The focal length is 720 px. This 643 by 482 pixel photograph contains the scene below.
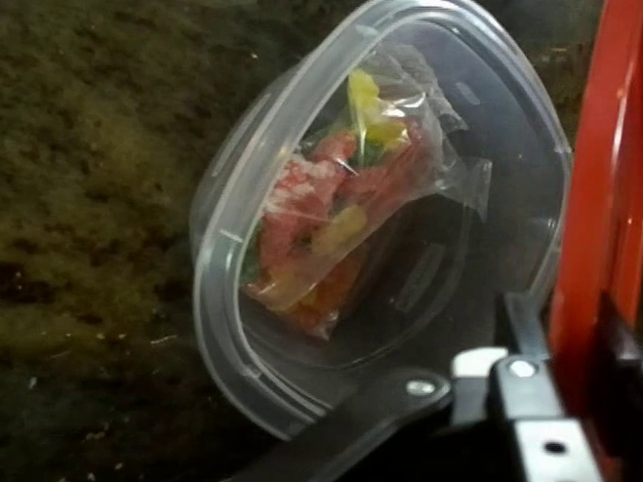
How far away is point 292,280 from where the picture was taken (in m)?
0.30

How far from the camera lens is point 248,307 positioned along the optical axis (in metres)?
0.30

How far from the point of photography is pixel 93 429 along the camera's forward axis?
0.995ft

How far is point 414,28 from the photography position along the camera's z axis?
25.3 cm

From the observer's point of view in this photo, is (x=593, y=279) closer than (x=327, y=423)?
No

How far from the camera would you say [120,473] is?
0.31m

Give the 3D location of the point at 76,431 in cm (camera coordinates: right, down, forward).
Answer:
(-9.6, 7.6, 29.9)

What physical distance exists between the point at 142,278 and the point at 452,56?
5.95 inches

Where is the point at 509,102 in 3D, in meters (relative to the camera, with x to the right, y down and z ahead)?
(0.077, -0.057, 0.288)

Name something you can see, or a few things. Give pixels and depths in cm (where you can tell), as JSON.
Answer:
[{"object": "clear plastic container", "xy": [512, 98]}, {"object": "thin red lid", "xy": [611, 105], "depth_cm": 13.9}]

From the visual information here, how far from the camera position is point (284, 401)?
0.24 m

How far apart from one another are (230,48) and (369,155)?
7.0 centimetres

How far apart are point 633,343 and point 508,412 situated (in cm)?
4.2

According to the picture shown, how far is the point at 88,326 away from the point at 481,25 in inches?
7.42

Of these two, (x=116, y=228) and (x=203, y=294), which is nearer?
(x=203, y=294)

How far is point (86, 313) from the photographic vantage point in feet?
0.95

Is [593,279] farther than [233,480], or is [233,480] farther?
[593,279]

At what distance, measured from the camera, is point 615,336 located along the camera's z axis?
136 millimetres
